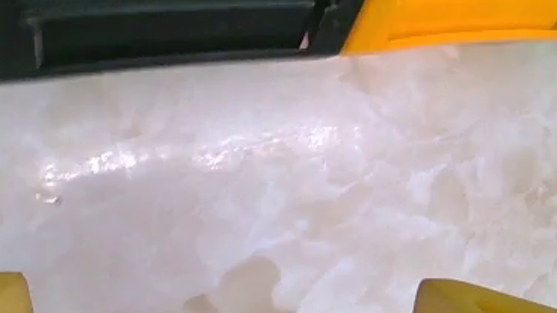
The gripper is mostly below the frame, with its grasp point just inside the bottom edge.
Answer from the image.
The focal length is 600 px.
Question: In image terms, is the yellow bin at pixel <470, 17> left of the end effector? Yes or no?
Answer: No

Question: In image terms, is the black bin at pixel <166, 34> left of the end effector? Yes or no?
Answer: Yes

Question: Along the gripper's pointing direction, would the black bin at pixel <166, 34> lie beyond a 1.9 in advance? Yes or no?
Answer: Yes

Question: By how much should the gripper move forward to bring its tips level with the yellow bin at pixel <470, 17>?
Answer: 5.8 in

